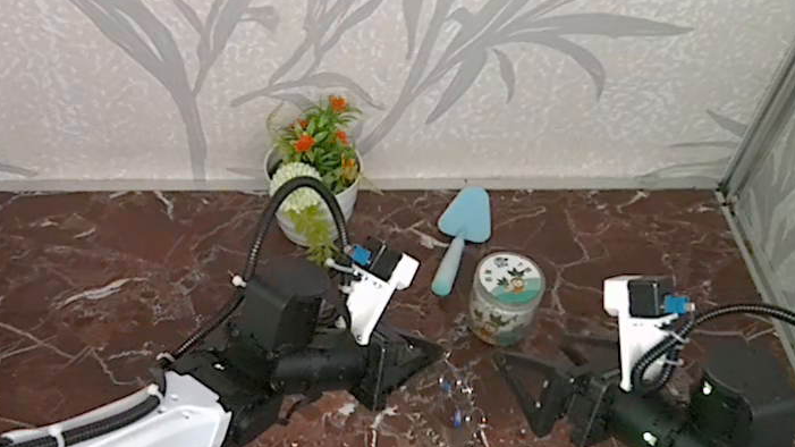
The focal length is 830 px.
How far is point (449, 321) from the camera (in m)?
1.089
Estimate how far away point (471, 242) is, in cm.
117.3
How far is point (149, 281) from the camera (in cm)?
113.3
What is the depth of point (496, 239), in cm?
118.0
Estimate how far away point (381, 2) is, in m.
1.067
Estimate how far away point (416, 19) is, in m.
1.082
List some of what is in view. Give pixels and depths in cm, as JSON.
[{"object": "teal toy trowel", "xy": [468, 216], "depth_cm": 119.4}]
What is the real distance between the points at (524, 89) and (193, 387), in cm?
74.1
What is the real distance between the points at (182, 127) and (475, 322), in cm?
50.2
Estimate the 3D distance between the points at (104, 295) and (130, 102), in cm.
27.6
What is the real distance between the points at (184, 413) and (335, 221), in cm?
23.8
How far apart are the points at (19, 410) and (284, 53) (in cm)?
56.5
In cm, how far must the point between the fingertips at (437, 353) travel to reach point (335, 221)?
17.6
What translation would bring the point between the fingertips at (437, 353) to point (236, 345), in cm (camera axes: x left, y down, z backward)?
18.8, -2.0, 12.2
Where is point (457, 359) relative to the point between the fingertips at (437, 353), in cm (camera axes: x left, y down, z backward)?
-6.3, 3.3, -23.1
